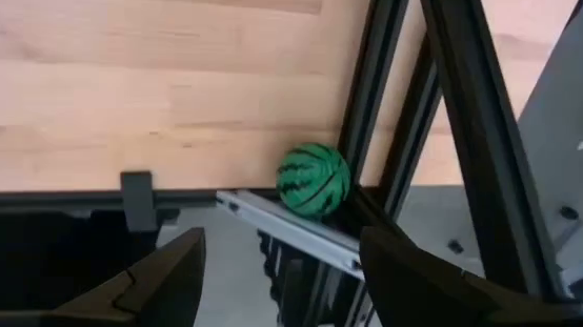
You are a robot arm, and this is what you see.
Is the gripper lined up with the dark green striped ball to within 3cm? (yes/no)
no
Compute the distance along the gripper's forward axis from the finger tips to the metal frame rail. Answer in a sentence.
Only counting the approach direction, the metal frame rail is forward of the fingertip plane by 15.3cm.
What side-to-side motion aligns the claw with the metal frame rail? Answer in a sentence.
The left-right offset of the metal frame rail with respect to the end effector is 1.7cm to the right.
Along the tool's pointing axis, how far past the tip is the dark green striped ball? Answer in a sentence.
Projected onto the approach axis, the distance from the fingertips to the dark green striped ball comes to 15.2cm.
